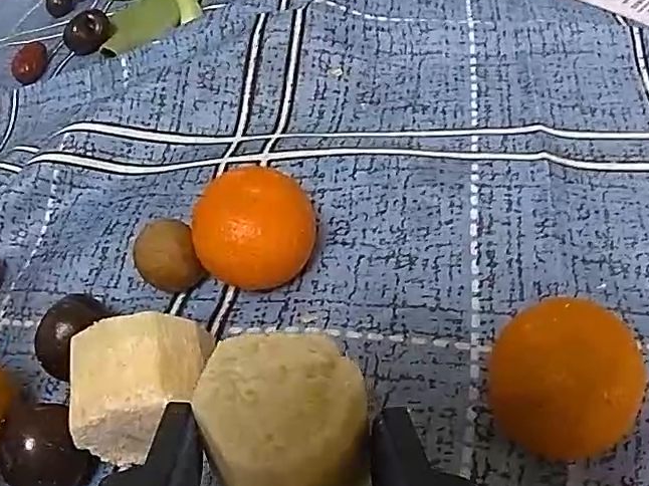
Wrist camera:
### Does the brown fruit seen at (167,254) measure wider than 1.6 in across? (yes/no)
no

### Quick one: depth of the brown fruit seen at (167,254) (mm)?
178 mm.

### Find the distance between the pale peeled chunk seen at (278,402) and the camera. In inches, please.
The camera is 4 in from the pale peeled chunk seen at (278,402).

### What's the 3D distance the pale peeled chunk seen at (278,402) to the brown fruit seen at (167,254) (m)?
They're about 0.08 m apart.

